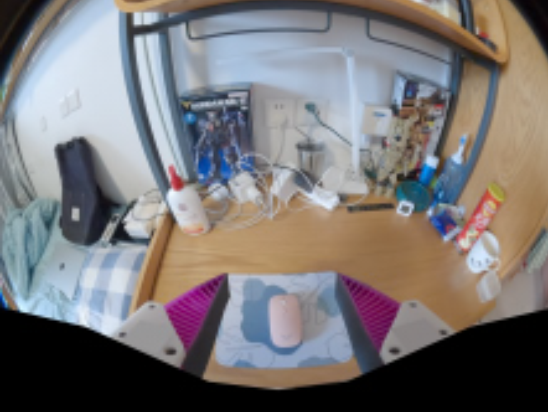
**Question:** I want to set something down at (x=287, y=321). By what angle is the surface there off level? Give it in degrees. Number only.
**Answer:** 12

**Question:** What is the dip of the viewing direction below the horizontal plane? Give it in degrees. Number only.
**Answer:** 45

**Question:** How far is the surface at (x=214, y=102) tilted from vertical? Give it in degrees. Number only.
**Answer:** 5

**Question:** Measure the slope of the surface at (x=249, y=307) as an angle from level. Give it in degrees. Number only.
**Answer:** 1

